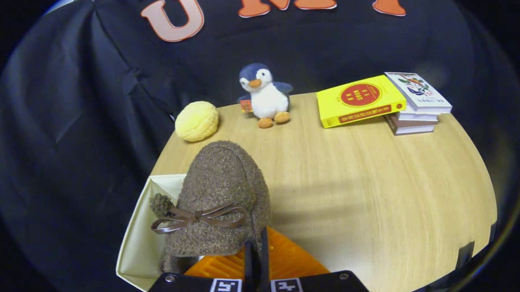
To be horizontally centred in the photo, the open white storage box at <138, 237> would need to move right.
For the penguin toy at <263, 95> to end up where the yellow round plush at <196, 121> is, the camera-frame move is 8.7 in to the left, 3.3 in down and 1.6 in forward.
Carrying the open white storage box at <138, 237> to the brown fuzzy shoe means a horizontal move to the right in the frame.
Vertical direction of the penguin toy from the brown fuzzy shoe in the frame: up
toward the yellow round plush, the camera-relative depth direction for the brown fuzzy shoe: farther
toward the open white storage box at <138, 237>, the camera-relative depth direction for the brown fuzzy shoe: farther
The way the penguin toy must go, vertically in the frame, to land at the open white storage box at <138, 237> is down.
